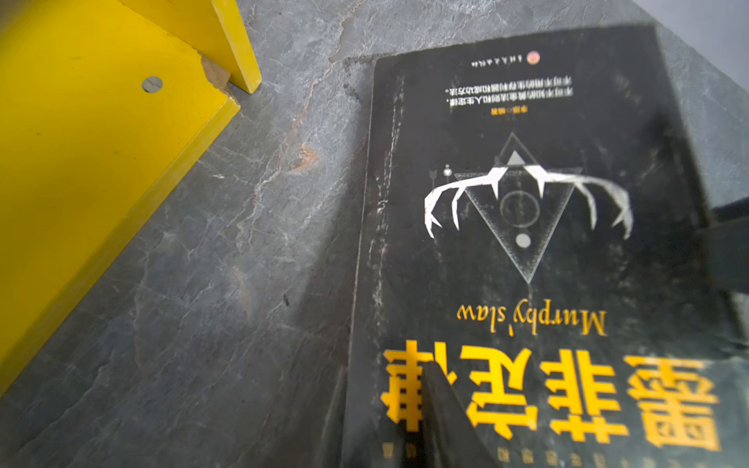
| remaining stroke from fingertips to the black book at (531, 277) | 0.029 m |
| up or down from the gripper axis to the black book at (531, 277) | Up |
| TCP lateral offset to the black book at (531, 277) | Right: 0.065 m |
